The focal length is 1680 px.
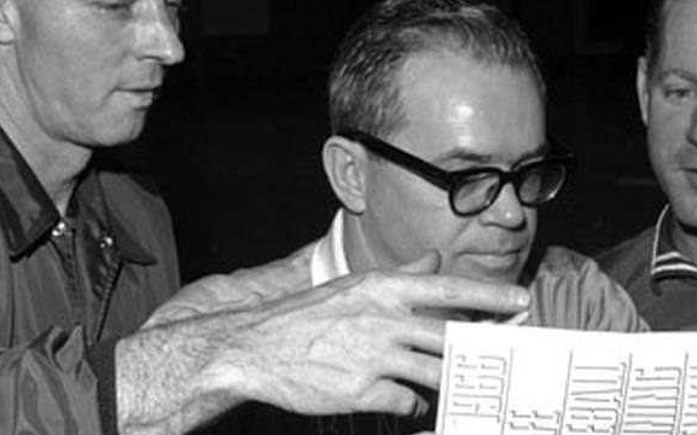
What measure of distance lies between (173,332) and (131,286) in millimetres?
1104

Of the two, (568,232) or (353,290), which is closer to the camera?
(353,290)

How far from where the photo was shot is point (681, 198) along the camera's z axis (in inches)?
127

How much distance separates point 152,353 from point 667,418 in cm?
62

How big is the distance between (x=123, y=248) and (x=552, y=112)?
564 inches

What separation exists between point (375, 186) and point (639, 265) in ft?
3.01

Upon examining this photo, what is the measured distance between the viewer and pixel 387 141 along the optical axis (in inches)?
108

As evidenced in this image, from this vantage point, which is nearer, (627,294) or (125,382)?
(125,382)

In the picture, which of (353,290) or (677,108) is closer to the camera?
(353,290)

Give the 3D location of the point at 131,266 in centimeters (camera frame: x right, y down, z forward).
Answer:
(-40, 9, 312)

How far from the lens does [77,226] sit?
302 centimetres

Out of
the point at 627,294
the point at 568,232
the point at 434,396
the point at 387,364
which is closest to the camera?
the point at 387,364

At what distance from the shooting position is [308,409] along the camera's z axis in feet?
6.33

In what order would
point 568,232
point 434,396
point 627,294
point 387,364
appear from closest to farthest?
point 387,364, point 434,396, point 627,294, point 568,232

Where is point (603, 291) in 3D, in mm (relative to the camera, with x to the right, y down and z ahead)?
(454, 132, 2983)

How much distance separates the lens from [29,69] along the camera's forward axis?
2.92 meters

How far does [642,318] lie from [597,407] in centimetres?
119

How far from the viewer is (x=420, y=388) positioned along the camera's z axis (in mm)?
2475

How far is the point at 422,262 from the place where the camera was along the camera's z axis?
2.01 m

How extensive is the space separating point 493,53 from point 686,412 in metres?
0.90

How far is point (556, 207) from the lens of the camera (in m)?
10.1

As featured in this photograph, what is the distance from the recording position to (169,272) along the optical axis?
3.24 metres

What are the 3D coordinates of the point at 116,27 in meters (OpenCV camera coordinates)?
(-0.40, -0.33, 2.93)
